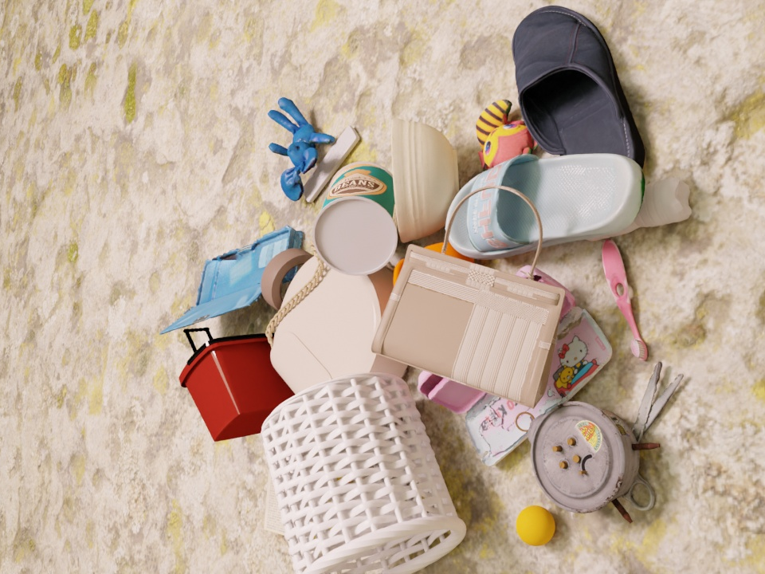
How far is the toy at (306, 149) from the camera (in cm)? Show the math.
Endpoints: (327, 134), (289, 198)
True size ~ 11.5 cm
Apparent size = sqrt((327 - 289)**2 + (198 - 134)**2) = 74 px
Focal length ~ 730 px
Depth = focal length * true size / apparent size = 730 * 11.5 / 74 = 113.4 cm
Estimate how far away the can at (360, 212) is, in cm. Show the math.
Endpoints: (357, 162), (357, 275)
True size ~ 14.2 cm
Apparent size = 275 - 162 = 113 px
Depth = focal length * true size / apparent size = 730 * 14.2 / 113 = 91.7 cm
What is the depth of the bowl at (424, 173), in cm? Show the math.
Endpoints: (405, 120), (410, 242)
True size ~ 14.9 cm
Apparent size = sqrt((410 - 405)**2 + (242 - 120)**2) = 122 px
Depth = focal length * true size / apparent size = 730 * 14.9 / 122 = 89.2 cm
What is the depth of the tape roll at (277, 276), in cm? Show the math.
Endpoints: (302, 249), (267, 304)
True size ~ 9.2 cm
Apparent size = sqrt((302 - 267)**2 + (304 - 249)**2) = 65 px
Depth = focal length * true size / apparent size = 730 * 9.2 / 65 = 103.3 cm
